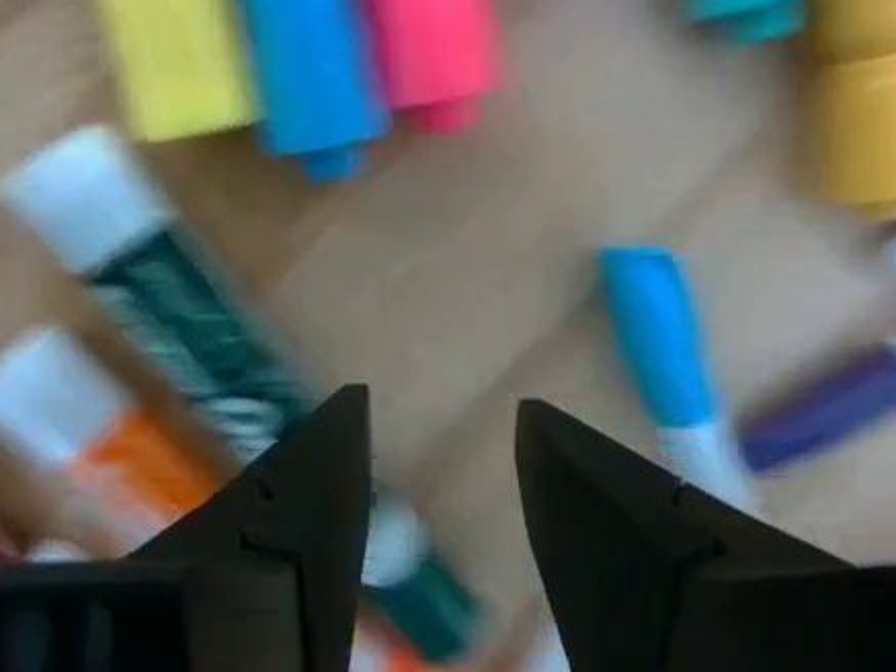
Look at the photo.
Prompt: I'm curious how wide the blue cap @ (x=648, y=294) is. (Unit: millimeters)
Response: 14 mm

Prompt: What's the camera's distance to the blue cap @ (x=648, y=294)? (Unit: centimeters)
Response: 12.1 cm

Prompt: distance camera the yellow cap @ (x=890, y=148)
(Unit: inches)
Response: 4.4 in

